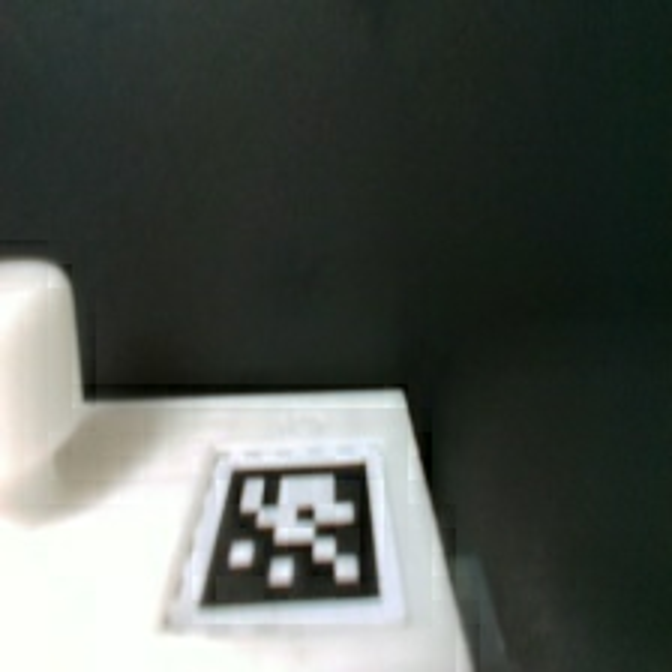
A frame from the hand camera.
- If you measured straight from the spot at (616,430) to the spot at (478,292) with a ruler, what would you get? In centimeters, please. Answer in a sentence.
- Taking depth into account, the spot at (616,430) and the spot at (478,292) are 3.5 cm apart.
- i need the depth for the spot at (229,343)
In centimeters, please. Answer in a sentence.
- The spot at (229,343) sits 9.5 cm from the camera.
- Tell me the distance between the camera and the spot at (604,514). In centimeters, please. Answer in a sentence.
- The spot at (604,514) appears at a camera distance of 10.2 cm.
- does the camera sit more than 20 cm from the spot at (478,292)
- no
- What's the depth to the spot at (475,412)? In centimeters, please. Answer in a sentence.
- Seen from the camera, the spot at (475,412) lies at a depth of 9.8 cm.
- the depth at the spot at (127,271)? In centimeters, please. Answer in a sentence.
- The depth at the spot at (127,271) is 9.2 cm.
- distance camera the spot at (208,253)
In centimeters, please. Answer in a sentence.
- In camera coordinates, the spot at (208,253) has a depth of 9.2 cm.
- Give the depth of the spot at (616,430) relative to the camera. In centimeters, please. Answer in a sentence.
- The spot at (616,430) sits 10.0 cm from the camera.
